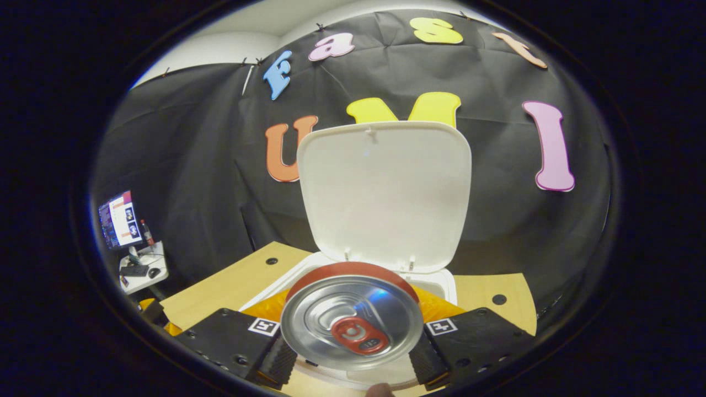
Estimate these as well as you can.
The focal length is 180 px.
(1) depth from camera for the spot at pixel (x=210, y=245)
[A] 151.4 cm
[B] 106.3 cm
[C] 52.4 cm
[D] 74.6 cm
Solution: [D] 74.6 cm
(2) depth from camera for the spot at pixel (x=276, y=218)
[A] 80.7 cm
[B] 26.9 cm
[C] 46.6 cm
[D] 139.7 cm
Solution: [A] 80.7 cm
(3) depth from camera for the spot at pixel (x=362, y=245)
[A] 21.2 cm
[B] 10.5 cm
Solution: [A] 21.2 cm
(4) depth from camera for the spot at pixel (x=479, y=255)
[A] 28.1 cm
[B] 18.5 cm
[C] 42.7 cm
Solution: [C] 42.7 cm
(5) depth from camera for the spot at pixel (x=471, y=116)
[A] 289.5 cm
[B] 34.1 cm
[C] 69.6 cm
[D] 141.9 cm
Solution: [B] 34.1 cm
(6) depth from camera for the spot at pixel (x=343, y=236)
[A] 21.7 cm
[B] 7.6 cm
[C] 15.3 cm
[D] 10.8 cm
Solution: [A] 21.7 cm
